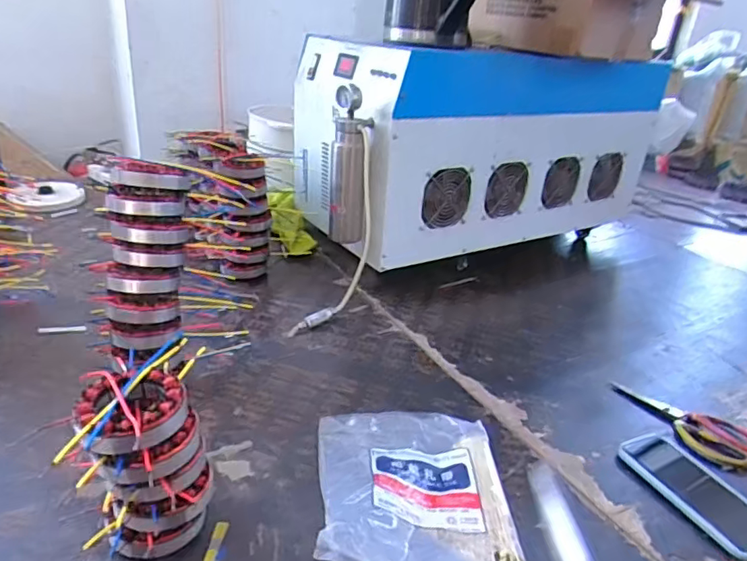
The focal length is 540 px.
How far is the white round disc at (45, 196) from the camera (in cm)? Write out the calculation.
Edge pixels: (6, 196), (85, 196)
True size ≈ 18.3 cm
Size in pixels = 85 − 6 = 79 px
Distance = focal length × true size ÷ size in pixels = 540 × 18.3 ÷ 79 = 125.1 cm
